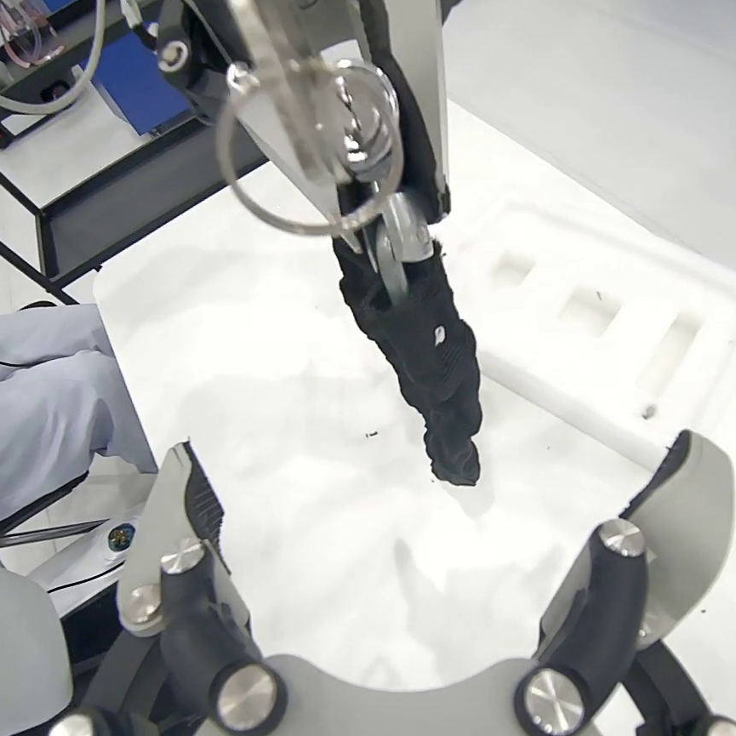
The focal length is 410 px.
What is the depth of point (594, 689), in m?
0.061
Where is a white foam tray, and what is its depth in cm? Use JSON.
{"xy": [631, 338], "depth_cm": 37.9}
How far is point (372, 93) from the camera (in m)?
0.087
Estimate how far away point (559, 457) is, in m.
0.377
